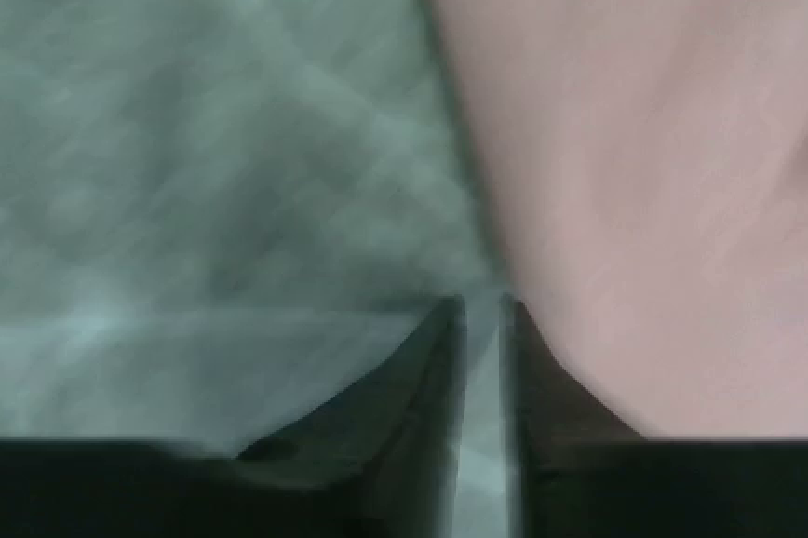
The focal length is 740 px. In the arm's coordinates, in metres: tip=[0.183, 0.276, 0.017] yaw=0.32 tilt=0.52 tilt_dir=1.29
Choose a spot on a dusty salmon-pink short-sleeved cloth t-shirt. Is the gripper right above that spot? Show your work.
Dusty salmon-pink short-sleeved cloth t-shirt: at (762, 25)
Going straight down, the gripper lands at: (466, 290)
Gap right in the picture ≈ 0.064 m
Gap up in the picture ≈ 0.053 m
Picture right, in the arm's axes = (cos(yaw), sin(yaw)) = (cos(0.32), sin(0.32)) = (0.949, 0.315)
Picture up, in the arm's axes = (-sin(yaw), cos(yaw)) = (-0.315, 0.949)
Move = gap right × picture right + gap up × picture up = 0.064 × (0.949, 0.315) + 0.053 × (-0.315, 0.949) = (0.044, 0.070) m
Goal = tip + move = (0.183, 0.276) + (0.044, 0.070) = (0.227, 0.346) m
Length of the move = √(0.044² + 0.070²) = 0.083 m
Lined up (within 0.02 m)? 0.083 ≥ 0.02, so no
